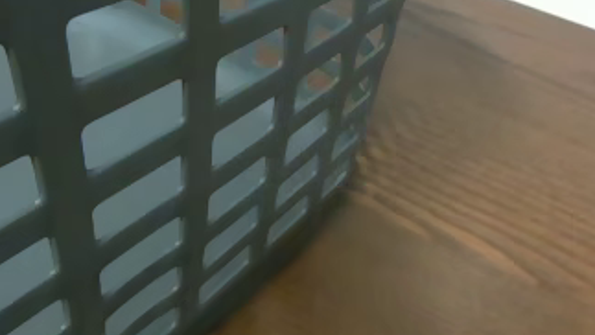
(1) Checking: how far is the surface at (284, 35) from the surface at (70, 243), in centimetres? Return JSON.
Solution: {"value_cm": 7.3}
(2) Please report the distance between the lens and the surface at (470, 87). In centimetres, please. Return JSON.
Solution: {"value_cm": 43.6}
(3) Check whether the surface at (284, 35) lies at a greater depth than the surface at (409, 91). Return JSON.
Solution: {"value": false}
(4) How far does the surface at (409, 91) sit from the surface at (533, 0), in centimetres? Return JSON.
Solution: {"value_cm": 23.1}
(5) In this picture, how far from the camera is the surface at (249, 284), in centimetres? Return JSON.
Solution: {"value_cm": 25.8}
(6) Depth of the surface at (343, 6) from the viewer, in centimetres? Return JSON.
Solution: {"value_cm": 19.3}
